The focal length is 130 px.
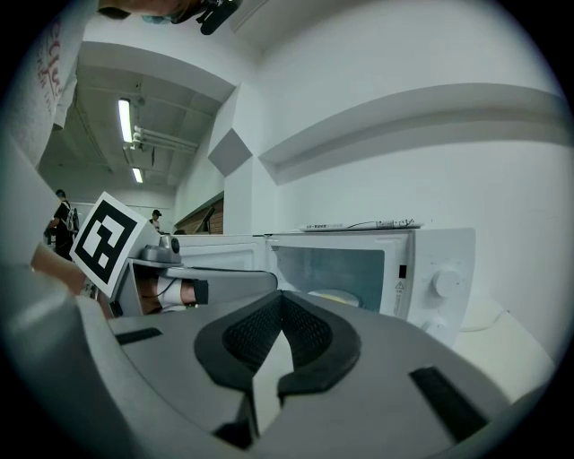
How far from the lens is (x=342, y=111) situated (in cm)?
41.2

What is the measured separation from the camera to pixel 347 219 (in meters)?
0.567

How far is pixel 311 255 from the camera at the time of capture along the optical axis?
567mm

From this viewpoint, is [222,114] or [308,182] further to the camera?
[222,114]

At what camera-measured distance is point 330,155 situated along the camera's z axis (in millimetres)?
619

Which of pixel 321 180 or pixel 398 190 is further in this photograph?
pixel 321 180

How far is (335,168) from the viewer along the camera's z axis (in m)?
0.602

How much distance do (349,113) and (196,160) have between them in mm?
2784

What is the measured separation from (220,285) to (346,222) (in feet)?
1.885

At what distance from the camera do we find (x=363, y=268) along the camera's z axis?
0.441 metres

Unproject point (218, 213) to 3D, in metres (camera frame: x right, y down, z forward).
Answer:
(-0.824, -0.165, 1.535)

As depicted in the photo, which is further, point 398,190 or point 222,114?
point 222,114

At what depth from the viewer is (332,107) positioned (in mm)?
437

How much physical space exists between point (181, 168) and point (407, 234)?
5.075m

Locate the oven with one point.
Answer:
(444, 260)

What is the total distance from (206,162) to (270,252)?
76.90 inches

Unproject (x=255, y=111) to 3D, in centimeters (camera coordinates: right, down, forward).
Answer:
(-21.3, -78.9, 74.5)

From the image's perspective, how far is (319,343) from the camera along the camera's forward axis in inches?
2.49

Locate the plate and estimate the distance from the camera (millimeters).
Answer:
(336,296), 360 millimeters
